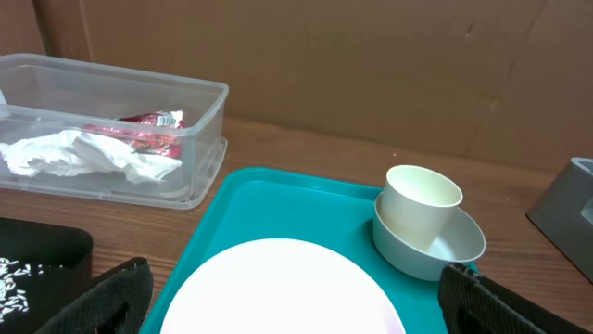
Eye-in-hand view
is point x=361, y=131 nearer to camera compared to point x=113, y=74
No.
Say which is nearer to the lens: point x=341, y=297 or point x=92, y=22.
Point x=341, y=297.
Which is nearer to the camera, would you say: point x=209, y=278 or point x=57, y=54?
Point x=209, y=278.
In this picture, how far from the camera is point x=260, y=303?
25.8 cm.
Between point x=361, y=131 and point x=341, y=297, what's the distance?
39.9 cm.
